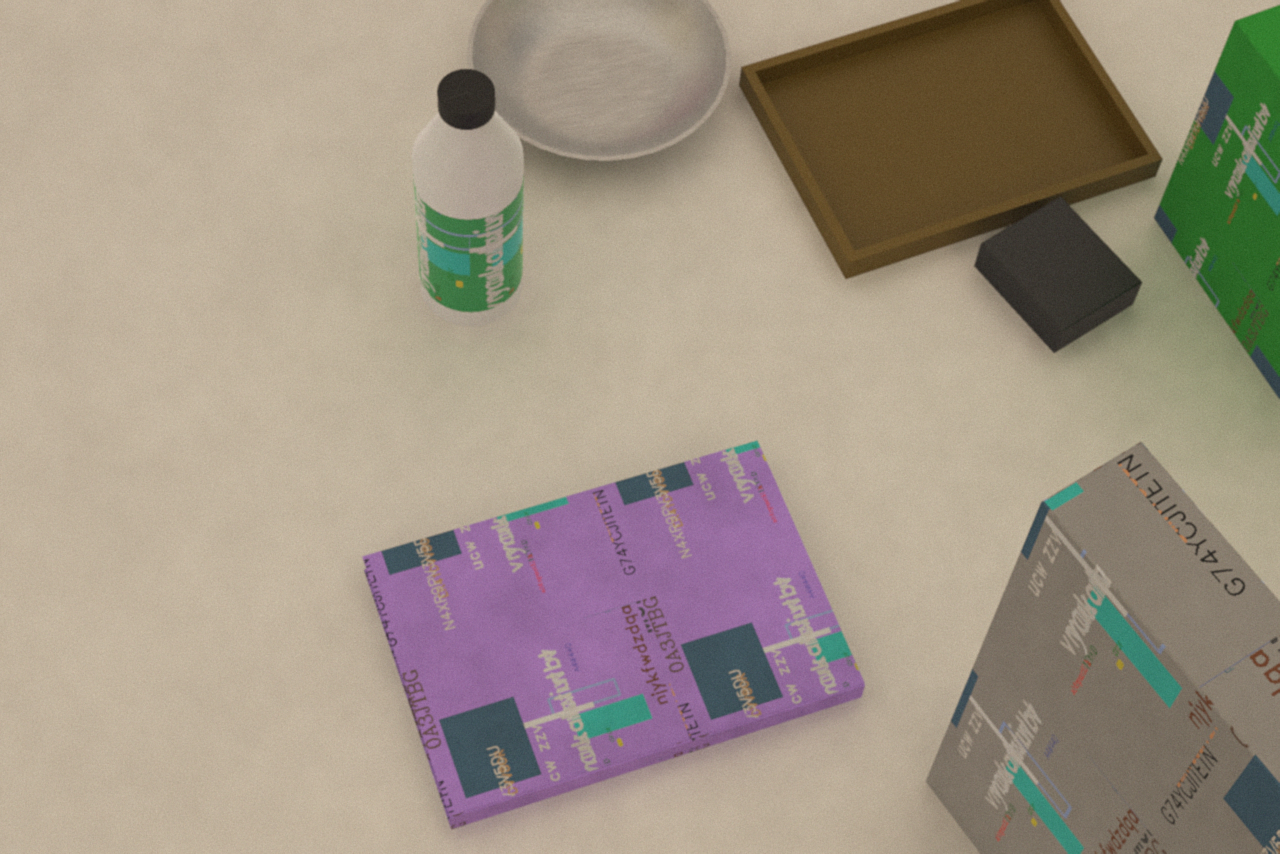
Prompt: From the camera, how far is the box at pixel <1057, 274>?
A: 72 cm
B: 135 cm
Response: B

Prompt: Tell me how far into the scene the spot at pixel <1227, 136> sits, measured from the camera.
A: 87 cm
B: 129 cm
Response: B

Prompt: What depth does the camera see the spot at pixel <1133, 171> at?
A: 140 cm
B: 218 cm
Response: A

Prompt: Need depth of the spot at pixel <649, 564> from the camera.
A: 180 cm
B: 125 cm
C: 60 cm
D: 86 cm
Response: B

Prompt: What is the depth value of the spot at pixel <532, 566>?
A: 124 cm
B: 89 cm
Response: A

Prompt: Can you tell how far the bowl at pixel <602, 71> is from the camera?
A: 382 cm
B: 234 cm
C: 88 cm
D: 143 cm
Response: D

